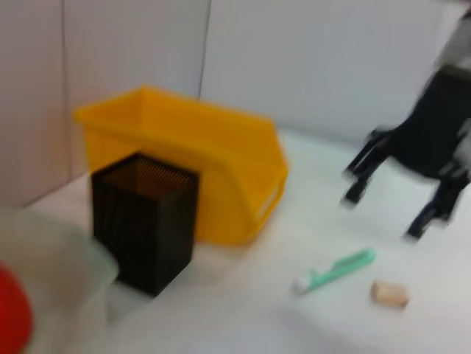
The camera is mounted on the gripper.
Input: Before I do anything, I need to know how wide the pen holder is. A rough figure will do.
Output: Approx. 0.10m
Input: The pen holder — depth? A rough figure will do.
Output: Approx. 0.37m
